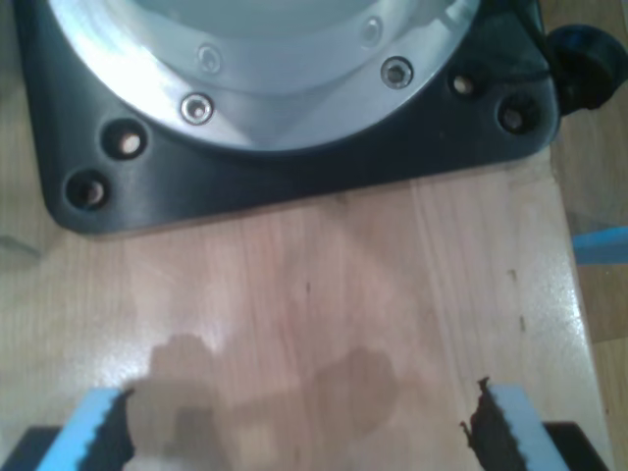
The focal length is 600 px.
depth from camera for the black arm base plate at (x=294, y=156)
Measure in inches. About 6.2 in from the camera.
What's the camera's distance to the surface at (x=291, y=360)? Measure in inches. Somewhere near 6.8 in.
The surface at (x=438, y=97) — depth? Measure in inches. Close to 6.2 in.
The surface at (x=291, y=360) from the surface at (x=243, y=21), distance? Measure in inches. Around 4.1 in, point to point.
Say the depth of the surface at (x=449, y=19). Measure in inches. Its depth is about 5.4 in.
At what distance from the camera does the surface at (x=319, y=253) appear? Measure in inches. The surface at (x=319, y=253) sits about 6.8 in away.
